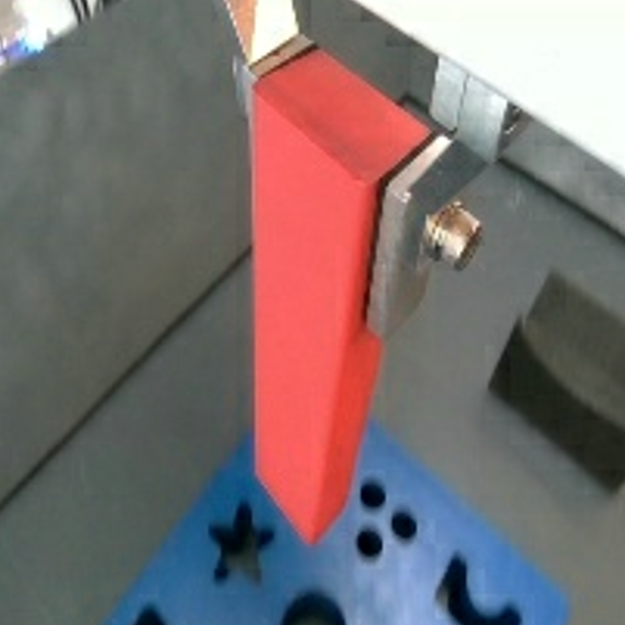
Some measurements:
Query: What's the depth of pixel (101,231) in this frame? Measure in inches. Roughly is fine. Leave out the unit.
Result: 17
Query: What's the depth of pixel (194,480) in this frame? Measure in inches. Roughly is fine. Leave out the unit.
Result: 16
Query: What's the depth of pixel (206,576) in this frame? Measure in inches. Roughly is fine. Leave out the unit.
Result: 12
Query: What's the depth of pixel (489,356) in this frame? Measure in inches. Roughly is fine. Leave out the unit.
Result: 18
Query: What's the depth of pixel (48,1) in this frame? Measure in inches. Roughly is fine. Leave out the unit.
Result: 21
